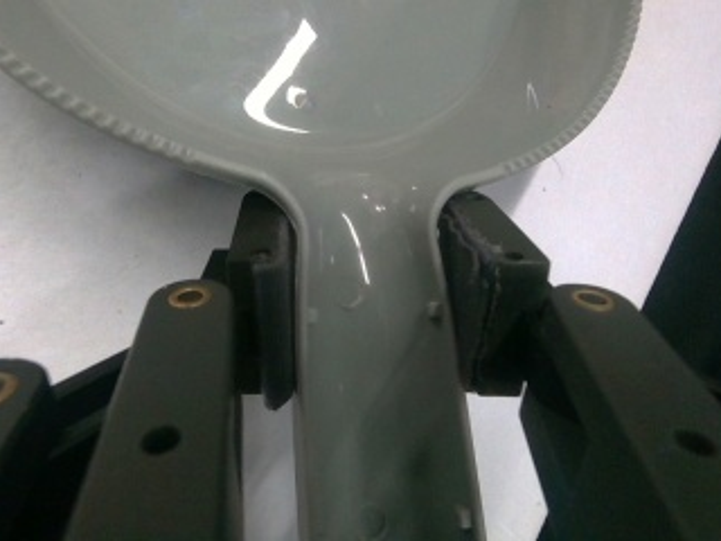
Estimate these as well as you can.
**Question:** Does pixel (442, 364) fall at a range of less than 4cm from the camera?
**Answer:** no

**Question:** Report the depth value at the dustpan handle near (377, 373). In cm, please. Tell me briefly.
**Answer:** About 8.8cm from the camera.

**Question:** What's the front-to-back distance from pixel (102, 206) to pixel (715, 336), relative to the camera (cm)? Tell me briefly.
**Answer:** Looks like 15.7cm.

